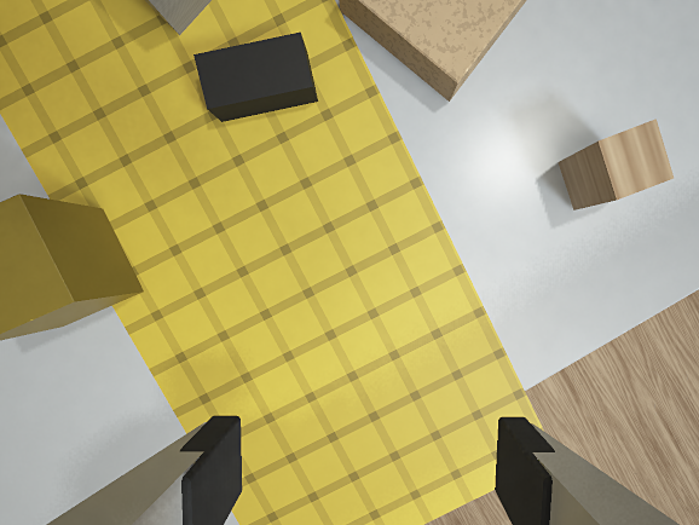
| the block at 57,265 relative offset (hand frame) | 154 mm left, 43 mm up and 103 mm forward |
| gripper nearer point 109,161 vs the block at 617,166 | The block at 617,166 |
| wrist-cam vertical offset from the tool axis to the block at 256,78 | 147 mm up |
